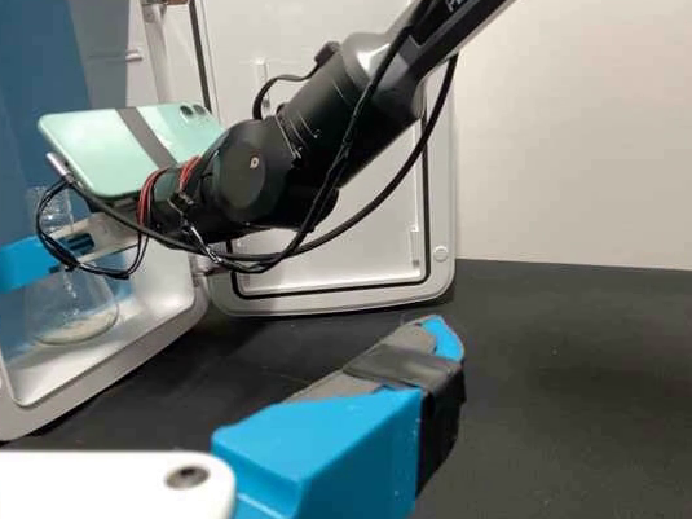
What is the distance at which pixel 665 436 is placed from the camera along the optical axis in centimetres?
39.3

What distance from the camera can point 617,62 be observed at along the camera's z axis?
64.9 centimetres

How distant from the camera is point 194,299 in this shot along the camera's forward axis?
2.021 feet

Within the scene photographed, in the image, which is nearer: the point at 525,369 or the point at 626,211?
the point at 525,369

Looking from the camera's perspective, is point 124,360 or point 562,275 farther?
point 562,275

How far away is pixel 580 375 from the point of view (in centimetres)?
47.4

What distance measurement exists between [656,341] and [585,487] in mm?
226

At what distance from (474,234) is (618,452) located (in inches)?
16.38

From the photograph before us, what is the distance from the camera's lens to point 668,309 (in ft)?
1.910

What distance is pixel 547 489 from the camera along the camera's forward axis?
0.351 m

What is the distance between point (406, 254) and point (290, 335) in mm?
152

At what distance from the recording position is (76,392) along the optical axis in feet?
1.555

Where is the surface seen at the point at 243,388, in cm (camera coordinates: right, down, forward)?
(-8.8, 11.1, 49.4)

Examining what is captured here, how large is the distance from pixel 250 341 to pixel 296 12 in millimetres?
318

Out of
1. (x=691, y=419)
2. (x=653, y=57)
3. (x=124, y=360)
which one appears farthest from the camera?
(x=653, y=57)

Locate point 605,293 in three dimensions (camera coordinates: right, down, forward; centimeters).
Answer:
(28.3, 3.7, 63.2)

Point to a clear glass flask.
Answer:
(69,293)

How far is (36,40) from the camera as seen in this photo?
592mm
